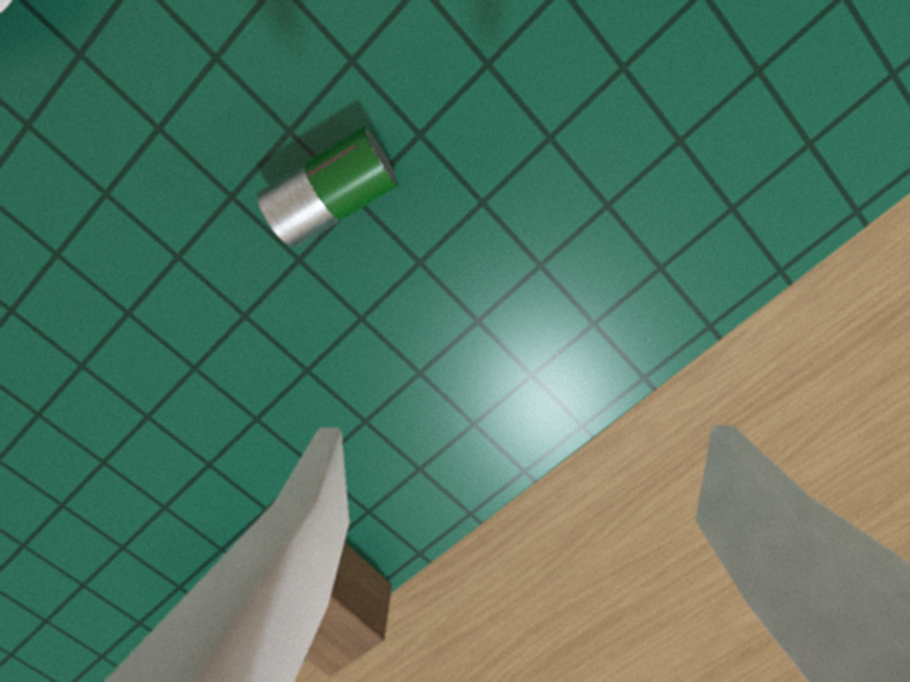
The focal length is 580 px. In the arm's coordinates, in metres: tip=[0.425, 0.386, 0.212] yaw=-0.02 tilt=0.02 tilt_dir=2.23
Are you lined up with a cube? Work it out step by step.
Cube: pixel (351, 614)
Where the gripper would land: (484, 266)
Error right in the picture ~ -0.063 m
Error up in the picture ~ -0.162 m
Picture right, in the arm's axes = (cos(yaw), sin(yaw)) = (cos(-0.02), sin(-0.02)) = (1.000, -0.020)
Picture up, in the arm's axes = (-sin(yaw), cos(yaw)) = (0.020, 1.000)
Move = error right * picture right + error up * picture up = -0.063 * (1.000, -0.020) + (-0.162) * (0.020, 1.000) = (-0.066, -0.161) m
Target = tip + move = (0.425, 0.386) + (-0.066, -0.161) = (0.359, 0.225) m
Distance to move = sqrt((-0.066)**2 + (-0.161)**2) = 0.174 m
Lined up (within 0.02 m)? 0.174 >= 0.02, so no
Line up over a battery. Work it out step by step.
Battery: pixel (327, 188)
Where the gripper would land: (484, 266)
Error right in the picture ~ -0.061 m
Error up in the picture ~ 0.037 m
Picture right, in the arm's axes = (cos(yaw), sin(yaw)) = (cos(-0.02), sin(-0.02)) = (1.000, -0.020)
Picture up, in the arm's axes = (-sin(yaw), cos(yaw)) = (0.020, 1.000)
Move = error right * picture right + error up * picture up = -0.061 * (1.000, -0.020) + 0.037 * (0.020, 1.000) = (-0.060, 0.038) m
Target = tip + move = (0.425, 0.386) + (-0.060, 0.038) = (0.365, 0.424) m
Distance to move = sqrt((-0.060)**2 + 0.038**2) = 0.071 m
Lined up before the move (within 0.02 m)? 0.071 >= 0.02, so no
